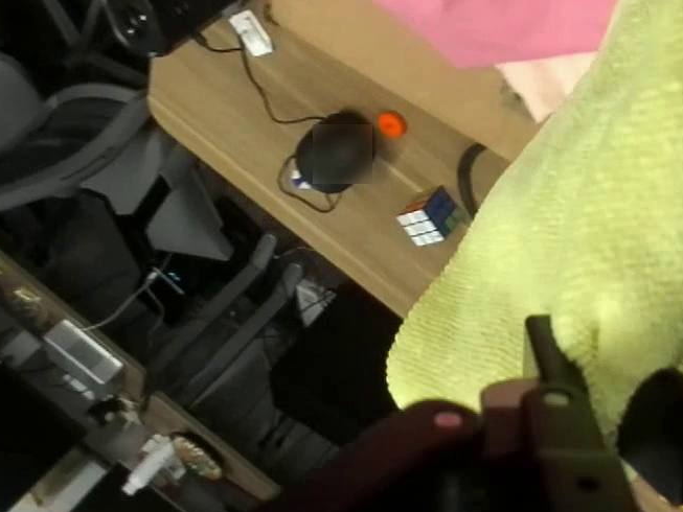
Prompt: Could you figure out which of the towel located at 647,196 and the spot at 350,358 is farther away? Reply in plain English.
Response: The spot at 350,358, by depth.

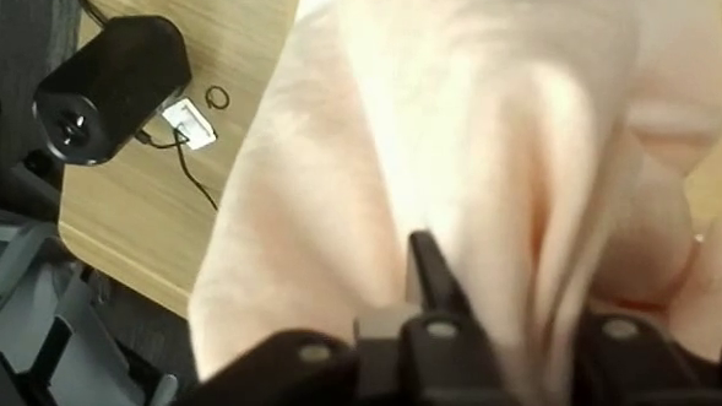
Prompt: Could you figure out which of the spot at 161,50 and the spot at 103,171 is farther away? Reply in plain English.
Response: The spot at 103,171, by depth.

